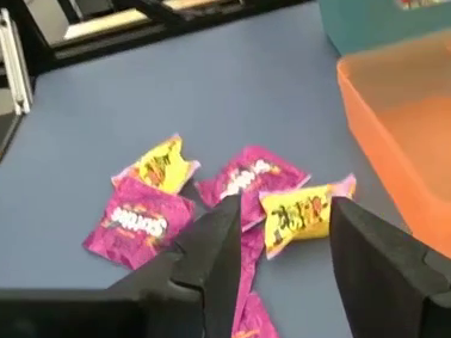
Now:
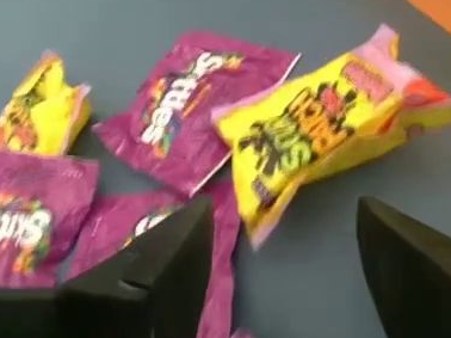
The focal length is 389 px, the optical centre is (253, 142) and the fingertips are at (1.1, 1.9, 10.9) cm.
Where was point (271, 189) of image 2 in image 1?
[282, 236]
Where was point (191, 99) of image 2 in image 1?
[250, 184]
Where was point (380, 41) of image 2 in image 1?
[346, 182]
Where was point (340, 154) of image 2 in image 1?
[314, 228]
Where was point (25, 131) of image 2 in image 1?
[155, 176]
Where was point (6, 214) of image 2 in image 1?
[140, 216]
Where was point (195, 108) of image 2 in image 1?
[251, 188]
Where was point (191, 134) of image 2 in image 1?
[247, 201]
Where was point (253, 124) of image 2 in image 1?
[280, 206]
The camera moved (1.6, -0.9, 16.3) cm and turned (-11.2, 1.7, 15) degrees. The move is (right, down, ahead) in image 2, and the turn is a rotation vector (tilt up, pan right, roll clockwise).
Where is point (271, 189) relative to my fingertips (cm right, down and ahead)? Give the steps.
Match in image 1: (282, 236)
Lens distortion: small
Without the rotation = (282, 236) rotated by (11.2, -1.7, -15) degrees = (283, 150)
Shift in y = 150 - 189 = -39 px
Pixels from centre = 150 - 142 = 8 px
Depth = (focal length * move down - pixels from centre * move ahead) / shift = (389 * (-0.9) - 8 * 16.3) / (-39) = (-350.1 - 130.4) / (-39) = -480.5 / (-39) = 12.3 cm
Right of the camera = (x - centre x) * depth / focal length = (271 - 253) * 12.3 / 389 = 0.6 cm
Down from the camera = (y - centre y) * depth / focal length = (189 - 142) * 12.3 / 389 = 1.5 cm
Offset = (right, down, depth) - fingertips = (0.6, 1.5, 12.3) - (1.1, 1.9, 10.9) = (-0.5, -0.4, 1.4) cm
Between the fingers? maybe
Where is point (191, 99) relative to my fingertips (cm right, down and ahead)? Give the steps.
Match in image 1: (250, 184)
Lens distortion: small
Without the rotation = (250, 184) rotated by (11.2, -1.7, -15) degrees = (240, 109)
Shift in x = 240 - 191 = 49 px
Pixels from centre = 240 - 253 = -13 px
Depth = (focal length * move right - pixels from centre * move ahead) / shift = (389 * 1.6 - (-13) * 16.3) / 49 = (622.4 - (-211.9)) / 49 = 834.3 / 49 = 17.0 cm
Right of the camera = (x - centre x) * depth / focal length = (191 - 253) * 17.0 / 389 = -2.7 cm
Down from the camera = (y - centre y) * depth / focal length = (99 - 142) * 17.0 / 389 = -1.9 cm
Offset = (right, down, depth) - fingertips = (-2.7, -1.9, 17.0) - (1.1, 1.9, 10.9) = (-3.8, -3.8, 6.1) cm
Between the fingers? no
